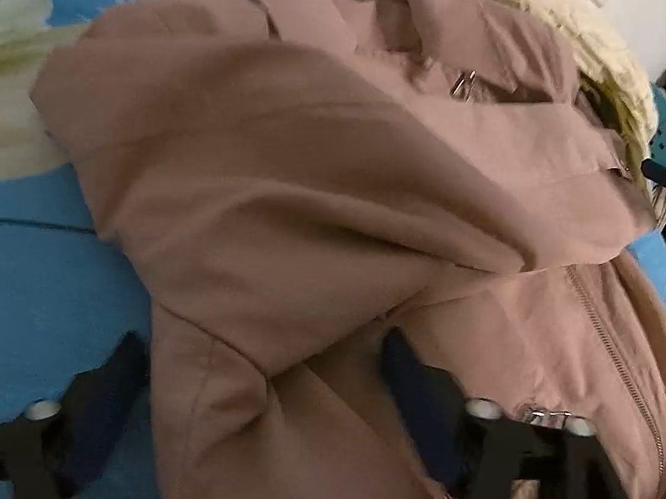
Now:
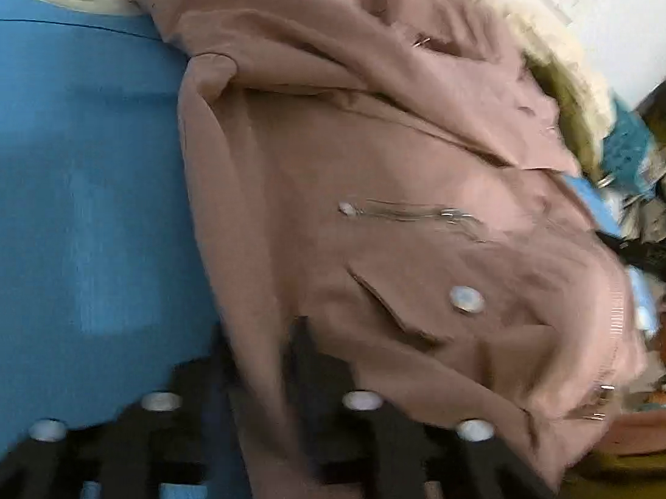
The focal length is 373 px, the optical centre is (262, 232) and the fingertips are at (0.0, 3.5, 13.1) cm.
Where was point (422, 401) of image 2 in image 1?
out of view
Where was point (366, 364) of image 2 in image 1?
out of view
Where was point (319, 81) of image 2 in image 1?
[384, 308]
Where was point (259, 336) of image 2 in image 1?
out of view
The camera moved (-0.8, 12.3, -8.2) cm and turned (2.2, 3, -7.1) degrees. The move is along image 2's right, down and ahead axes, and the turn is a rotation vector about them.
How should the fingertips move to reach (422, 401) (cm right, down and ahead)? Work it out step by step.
Same point in image 1: out of view, so can't triangulate
Depth by eye ~ 11.2 cm
Right of the camera ~ 5.6 cm
Down from the camera ~ 5.9 cm
Offset = (right, down, depth) - fingertips = (5.6, 5.9, 11.2) - (0.0, 3.5, 13.1) = (5.6, 2.4, -1.9) cm
If I closed now, would that point be between the fingertips? no
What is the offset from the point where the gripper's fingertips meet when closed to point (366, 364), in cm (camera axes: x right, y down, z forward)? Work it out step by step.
Same point in image 1: out of view, so can't triangulate
Depth by eye ~ 12.3 cm
Right of the camera ~ 3.7 cm
Down from the camera ~ 4.7 cm
Offset = (right, down, depth) - fingertips = (3.7, 4.7, 12.3) - (0.0, 3.5, 13.1) = (3.7, 1.2, -0.8) cm
If I closed now, would that point be between the fingertips? maybe
